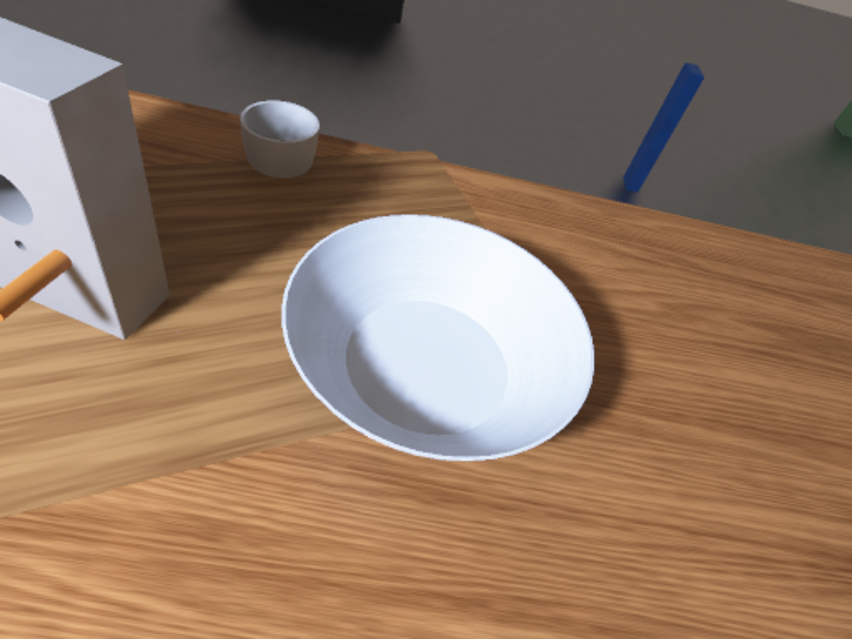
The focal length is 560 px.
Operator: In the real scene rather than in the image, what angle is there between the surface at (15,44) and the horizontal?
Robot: 0 deg
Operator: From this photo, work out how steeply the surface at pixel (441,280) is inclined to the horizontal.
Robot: 46 deg
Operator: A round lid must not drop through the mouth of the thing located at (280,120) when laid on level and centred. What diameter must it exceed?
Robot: 4.5 cm
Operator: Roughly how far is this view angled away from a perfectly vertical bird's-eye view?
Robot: 43 deg
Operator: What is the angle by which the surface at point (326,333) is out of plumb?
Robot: 44 deg
